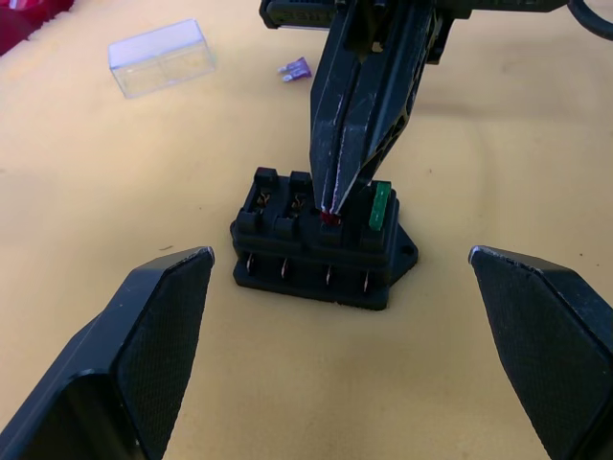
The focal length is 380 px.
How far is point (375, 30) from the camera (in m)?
0.12
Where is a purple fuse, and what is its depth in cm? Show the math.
Pixel: (295, 70)
Endpoints: (281, 79), (309, 65)
Span in the image = √((309 - 281)² + (79 - 65)²) = 31 px
Actual span ≈ 2.1 cm
Depth = focal length · actual span / span in the image = 380 · 2.1 / 31 = 25.7 cm
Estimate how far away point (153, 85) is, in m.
0.27
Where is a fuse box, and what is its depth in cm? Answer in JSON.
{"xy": [321, 251], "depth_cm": 14.6}
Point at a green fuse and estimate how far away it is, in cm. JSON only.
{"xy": [380, 205], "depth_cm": 14.0}
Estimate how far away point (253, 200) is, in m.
0.16
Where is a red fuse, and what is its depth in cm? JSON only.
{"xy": [330, 218], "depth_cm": 14.1}
